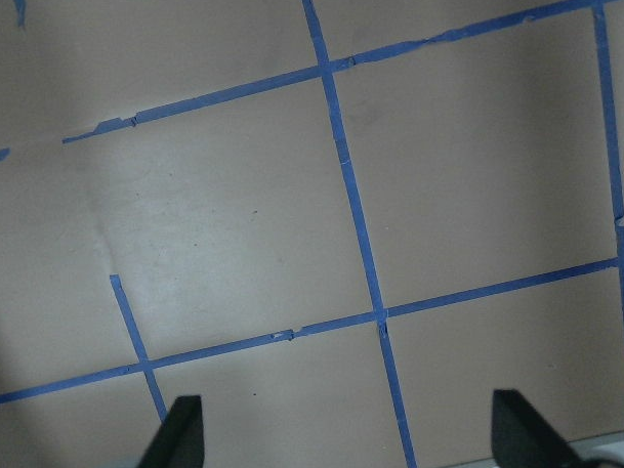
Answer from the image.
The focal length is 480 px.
Input: camera to the surface at (587,453) distance pls
A. 0.758m B. 0.507m
Output: B
Input: I need to know: is the surface at (354,336) over 0.21m from the camera?
A. No B. Yes
Output: B
Input: distance camera the surface at (565,133)
A. 0.431m B. 0.876m
Output: A
Input: Looking at this photo, what's the depth of the surface at (434,346)?
A. 1.361m B. 0.812m C. 0.484m
Output: C
Input: What is the distance between the camera and the surface at (328,228)?
A. 0.662m B. 0.314m C. 0.456m
Output: C
Input: The surface at (29,120) — depth?
A. 0.434m B. 1.115m C. 0.696m D. 0.271m
Output: A
Input: Where along the depth axis is the surface at (358,166), counting from the camera?
A. 0.267m B. 0.729m C. 0.441m
Output: C
